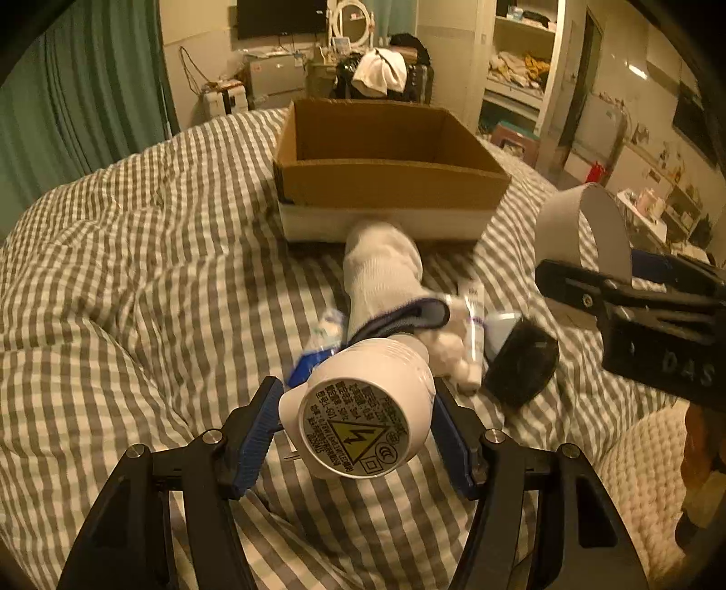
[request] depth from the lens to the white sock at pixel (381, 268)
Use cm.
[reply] 20.4
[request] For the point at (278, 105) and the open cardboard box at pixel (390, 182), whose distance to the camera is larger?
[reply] point at (278, 105)
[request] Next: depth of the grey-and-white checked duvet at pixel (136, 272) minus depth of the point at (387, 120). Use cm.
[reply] -8.5
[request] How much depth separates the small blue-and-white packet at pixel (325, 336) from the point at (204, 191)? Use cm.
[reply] 10.5
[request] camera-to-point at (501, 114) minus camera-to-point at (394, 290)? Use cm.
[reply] 148.8
